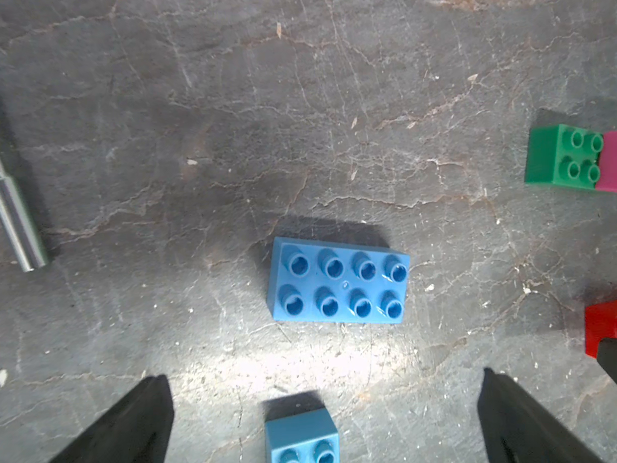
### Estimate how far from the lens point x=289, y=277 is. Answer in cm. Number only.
14.7

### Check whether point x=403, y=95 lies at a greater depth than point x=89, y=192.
yes

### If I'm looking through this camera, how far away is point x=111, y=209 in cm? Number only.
14.3

